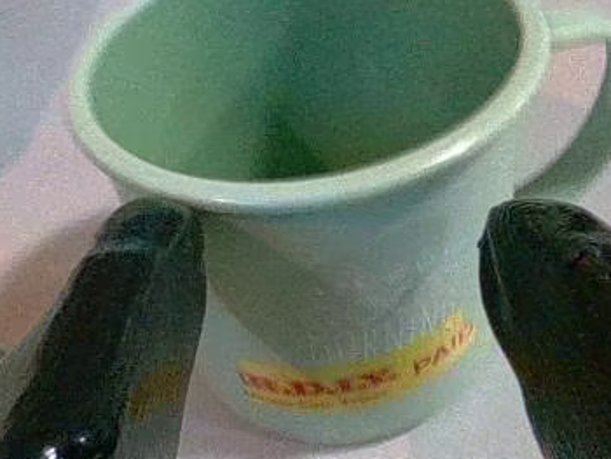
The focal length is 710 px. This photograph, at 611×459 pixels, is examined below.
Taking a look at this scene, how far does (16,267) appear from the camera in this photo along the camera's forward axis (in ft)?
0.663

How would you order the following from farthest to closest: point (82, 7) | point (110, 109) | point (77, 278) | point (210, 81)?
point (82, 7), point (210, 81), point (110, 109), point (77, 278)

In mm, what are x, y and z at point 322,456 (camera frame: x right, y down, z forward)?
(3, 46, 150)

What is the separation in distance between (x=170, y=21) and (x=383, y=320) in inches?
2.97

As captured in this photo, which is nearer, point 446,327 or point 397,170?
point 397,170

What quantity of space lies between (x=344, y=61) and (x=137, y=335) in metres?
0.107

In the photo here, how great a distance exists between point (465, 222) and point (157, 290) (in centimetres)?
5.7

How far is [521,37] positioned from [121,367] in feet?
0.294

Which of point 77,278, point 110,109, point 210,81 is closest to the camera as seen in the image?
point 77,278

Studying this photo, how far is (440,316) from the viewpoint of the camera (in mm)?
130

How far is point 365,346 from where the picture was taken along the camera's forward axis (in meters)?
0.127

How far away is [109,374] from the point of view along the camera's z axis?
0.213ft

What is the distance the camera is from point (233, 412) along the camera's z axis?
0.521 feet

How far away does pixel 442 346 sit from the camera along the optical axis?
136 millimetres

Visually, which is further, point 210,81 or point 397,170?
point 210,81

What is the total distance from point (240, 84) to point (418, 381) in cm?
7.7

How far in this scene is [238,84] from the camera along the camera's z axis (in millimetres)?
163

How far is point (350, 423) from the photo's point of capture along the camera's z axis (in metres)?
0.144

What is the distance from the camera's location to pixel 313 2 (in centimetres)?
15.1

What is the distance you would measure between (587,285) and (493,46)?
0.071m

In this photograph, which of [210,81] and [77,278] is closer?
[77,278]

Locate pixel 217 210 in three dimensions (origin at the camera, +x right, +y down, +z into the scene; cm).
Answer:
(-1.3, -0.3, 10.1)

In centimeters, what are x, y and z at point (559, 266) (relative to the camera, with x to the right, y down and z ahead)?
(2.9, 0.4, 8.1)
